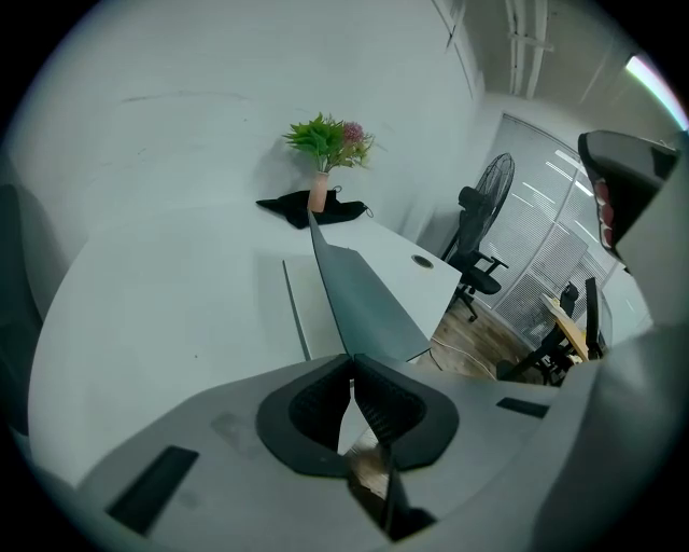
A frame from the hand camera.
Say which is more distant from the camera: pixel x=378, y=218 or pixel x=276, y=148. pixel x=378, y=218
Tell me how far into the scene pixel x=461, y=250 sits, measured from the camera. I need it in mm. approximately 1144 mm
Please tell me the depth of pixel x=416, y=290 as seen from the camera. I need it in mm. approximately 298 mm
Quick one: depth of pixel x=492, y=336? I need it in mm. approximately 1405 mm
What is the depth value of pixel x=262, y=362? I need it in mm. approximately 130 mm
